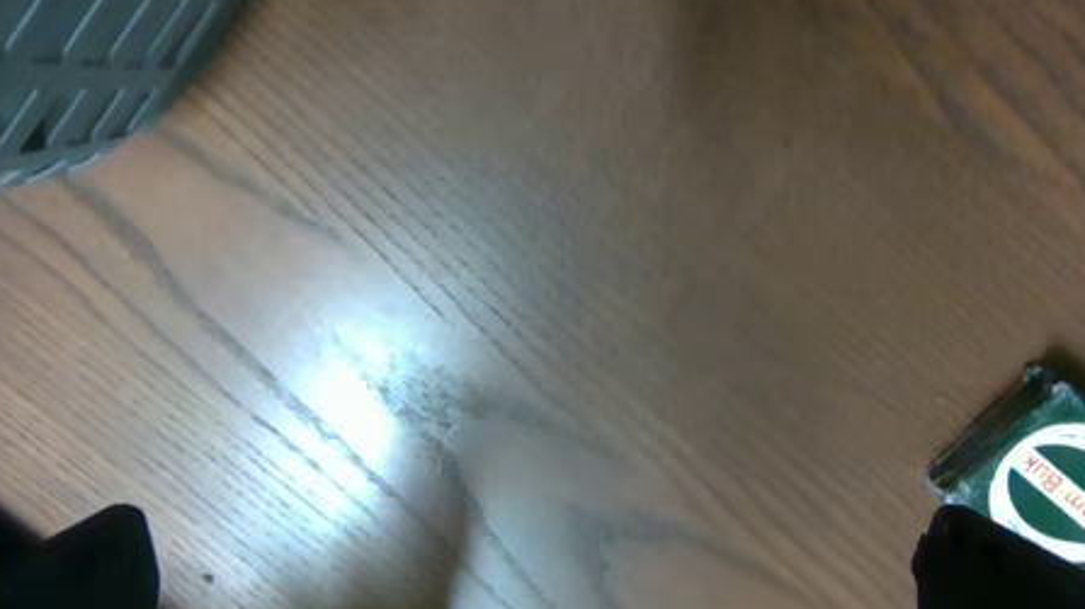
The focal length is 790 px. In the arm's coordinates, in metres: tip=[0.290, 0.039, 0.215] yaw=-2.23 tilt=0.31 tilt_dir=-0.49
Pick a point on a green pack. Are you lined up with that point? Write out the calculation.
Green pack: pixel (1047, 467)
Going straight down, the gripper lands at: (554, 277)
Offset right in the picture ≈ 0.184 m
Offset up in the picture ≈ -0.063 m
Picture right, in the arm's axes = (cos(yaw), sin(yaw)) = (cos(-2.23), sin(-2.23)) = (-0.612, -0.790)
Picture up, in the arm's axes = (-sin(yaw), cos(yaw)) = (0.790, -0.612)
Move = offset right × picture right + offset up × picture up = 0.184 × (-0.612, -0.790) + (-0.063) × (0.790, -0.612) = (-0.162, -0.107) m
Goal = tip + move = (0.290, 0.039) + (-0.162, -0.107) = (0.128, -0.068) m
Distance to move = √((-0.162)² + (-0.107)²) = 0.194 m
Lined up (within 0.02 m)? 0.194 ≥ 0.02, so no
